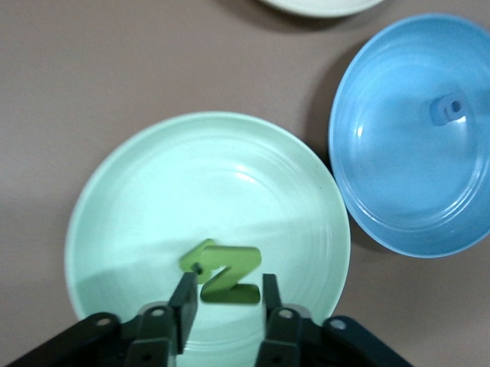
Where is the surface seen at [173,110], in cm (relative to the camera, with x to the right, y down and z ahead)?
(-5.7, -5.9, 22.7)

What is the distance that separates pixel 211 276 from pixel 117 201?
83 millimetres

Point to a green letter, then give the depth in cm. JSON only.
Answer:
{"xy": [227, 276], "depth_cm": 15.3}

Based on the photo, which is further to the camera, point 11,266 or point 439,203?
point 439,203

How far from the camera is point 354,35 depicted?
25.5 cm

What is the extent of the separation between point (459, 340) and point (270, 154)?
275mm

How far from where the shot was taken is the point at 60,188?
0.700 feet

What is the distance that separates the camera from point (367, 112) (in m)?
0.250

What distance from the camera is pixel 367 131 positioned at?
0.251 meters

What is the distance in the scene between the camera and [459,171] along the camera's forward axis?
10.77 inches

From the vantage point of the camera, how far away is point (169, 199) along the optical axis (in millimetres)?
221

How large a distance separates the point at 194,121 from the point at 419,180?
0.675 ft

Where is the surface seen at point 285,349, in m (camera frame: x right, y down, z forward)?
(0.011, 0.049, 0.089)

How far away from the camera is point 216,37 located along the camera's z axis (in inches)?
9.12

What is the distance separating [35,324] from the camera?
0.704 ft

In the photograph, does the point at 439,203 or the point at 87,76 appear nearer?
the point at 87,76

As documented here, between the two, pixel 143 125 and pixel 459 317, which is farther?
pixel 459 317
